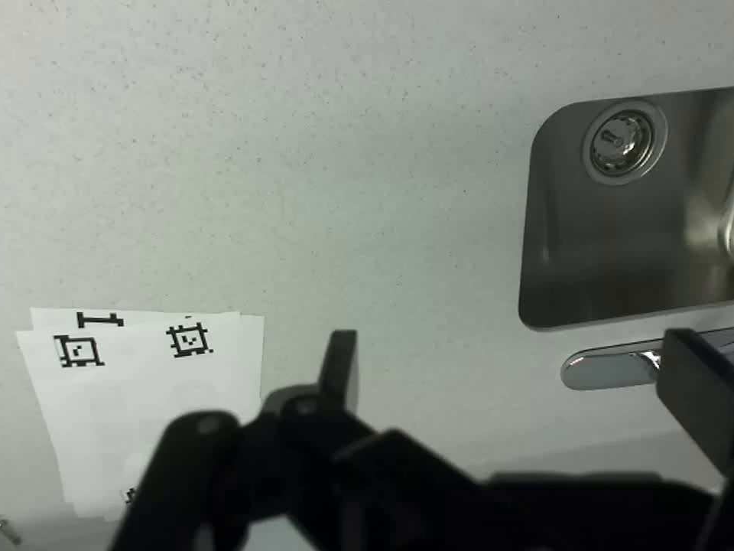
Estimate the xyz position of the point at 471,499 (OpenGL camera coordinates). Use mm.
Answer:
(15, -33, -82)

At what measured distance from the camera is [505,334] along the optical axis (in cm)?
64.4

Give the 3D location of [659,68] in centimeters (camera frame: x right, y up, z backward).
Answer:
(26.9, 19.0, -50.2)

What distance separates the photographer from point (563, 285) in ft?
2.551

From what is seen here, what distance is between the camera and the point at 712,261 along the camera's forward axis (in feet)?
2.571

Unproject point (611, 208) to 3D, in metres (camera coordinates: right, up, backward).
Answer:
(0.336, 0.092, -0.753)

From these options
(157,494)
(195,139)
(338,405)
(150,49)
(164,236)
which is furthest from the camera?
(164,236)

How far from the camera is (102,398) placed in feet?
2.054

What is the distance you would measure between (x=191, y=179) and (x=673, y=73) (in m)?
0.452

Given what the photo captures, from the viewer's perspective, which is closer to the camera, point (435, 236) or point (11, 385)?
point (435, 236)

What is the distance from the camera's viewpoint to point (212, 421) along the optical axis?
0.110m

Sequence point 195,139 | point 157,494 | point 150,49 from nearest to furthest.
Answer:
1. point 157,494
2. point 150,49
3. point 195,139

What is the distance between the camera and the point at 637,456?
30.36 inches

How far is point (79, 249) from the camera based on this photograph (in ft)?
1.746

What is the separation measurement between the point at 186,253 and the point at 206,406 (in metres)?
0.200

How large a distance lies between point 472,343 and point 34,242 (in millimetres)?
452

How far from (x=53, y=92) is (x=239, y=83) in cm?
14.4

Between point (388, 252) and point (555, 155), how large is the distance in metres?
0.288

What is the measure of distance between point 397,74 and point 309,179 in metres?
0.122

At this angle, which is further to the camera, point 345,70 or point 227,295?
point 227,295

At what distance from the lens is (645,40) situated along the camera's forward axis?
1.602ft

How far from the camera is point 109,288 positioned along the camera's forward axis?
55.6 cm

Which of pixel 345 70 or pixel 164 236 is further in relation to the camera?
pixel 164 236
